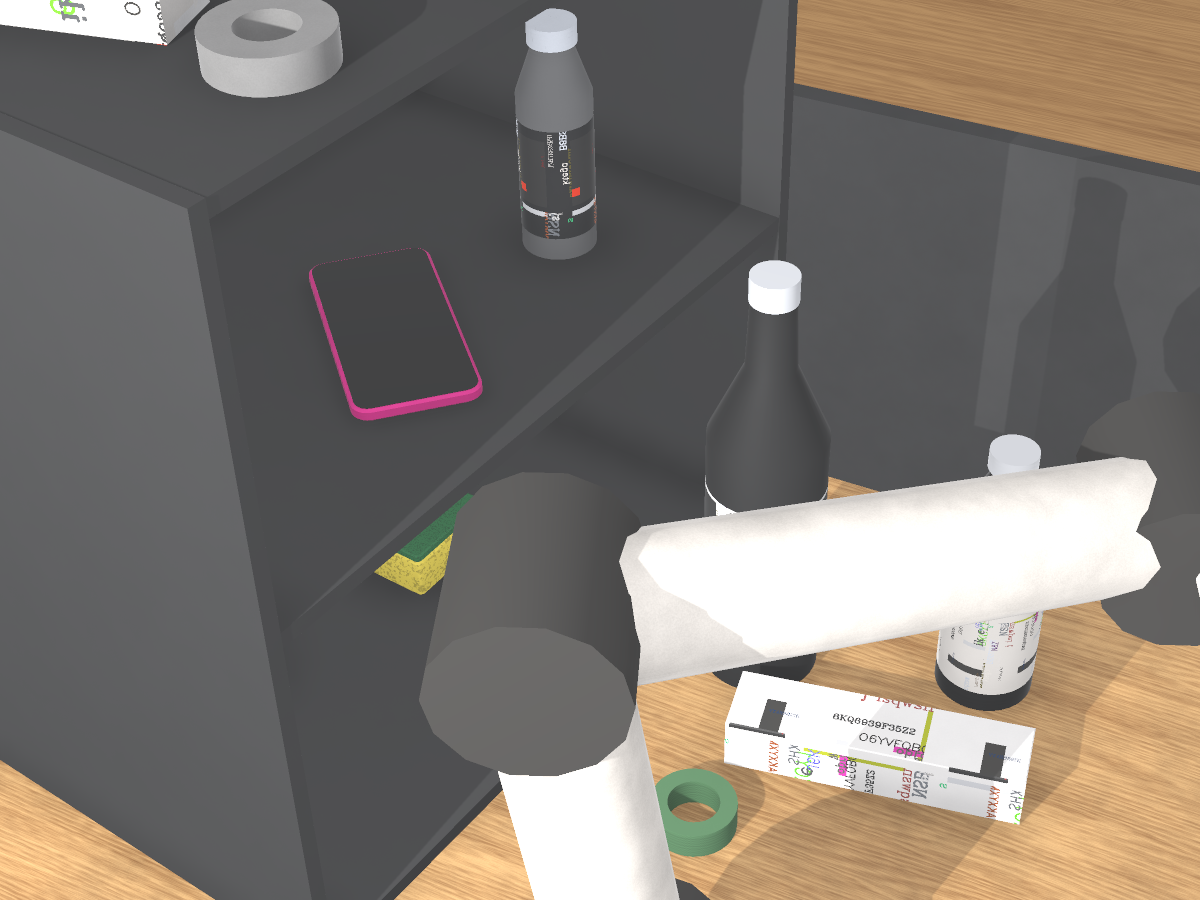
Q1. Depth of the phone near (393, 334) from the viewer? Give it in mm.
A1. 1136

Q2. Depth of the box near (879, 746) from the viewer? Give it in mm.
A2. 1185

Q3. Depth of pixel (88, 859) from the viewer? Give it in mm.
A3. 1178

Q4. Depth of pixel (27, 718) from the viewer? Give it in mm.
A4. 1179

